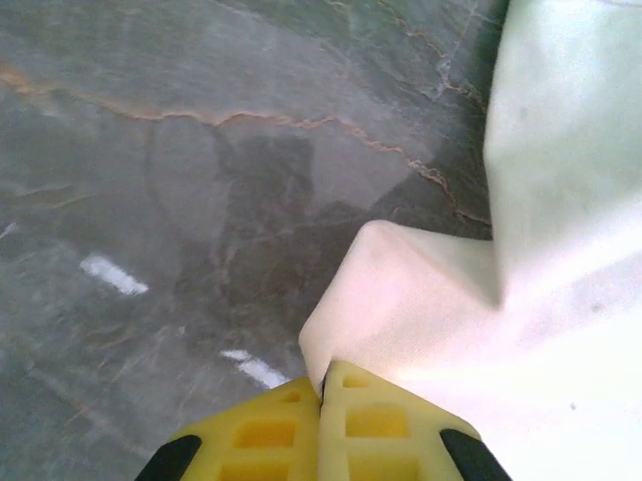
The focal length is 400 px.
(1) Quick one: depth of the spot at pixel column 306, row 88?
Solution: 0.115 meters
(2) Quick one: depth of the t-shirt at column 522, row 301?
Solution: 0.123 meters
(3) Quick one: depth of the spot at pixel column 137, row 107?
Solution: 0.110 meters
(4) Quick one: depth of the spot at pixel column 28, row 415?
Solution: 0.122 meters
